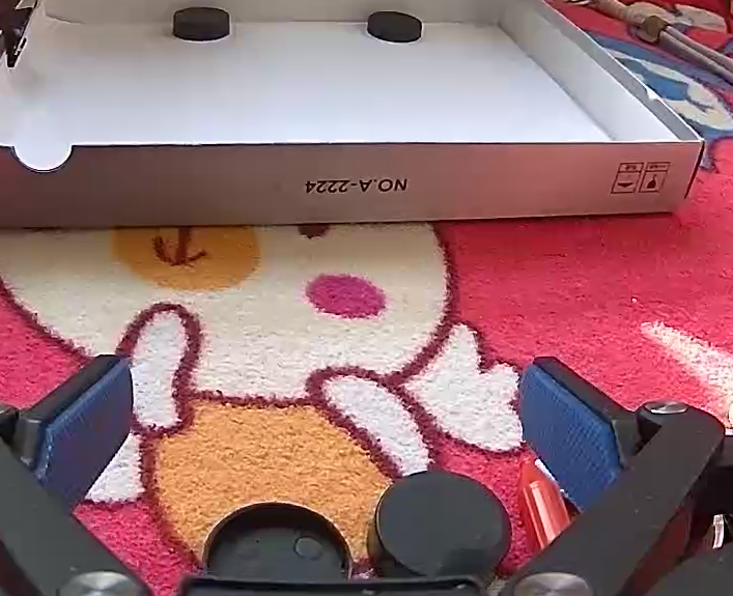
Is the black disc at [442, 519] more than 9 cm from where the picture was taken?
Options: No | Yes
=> Yes
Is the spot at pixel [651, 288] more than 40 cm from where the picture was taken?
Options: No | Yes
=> No
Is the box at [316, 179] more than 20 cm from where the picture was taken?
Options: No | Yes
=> Yes
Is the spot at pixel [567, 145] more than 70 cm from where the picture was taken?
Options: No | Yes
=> No
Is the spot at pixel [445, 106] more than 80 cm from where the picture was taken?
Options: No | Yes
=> No
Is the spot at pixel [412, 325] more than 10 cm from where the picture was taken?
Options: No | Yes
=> Yes
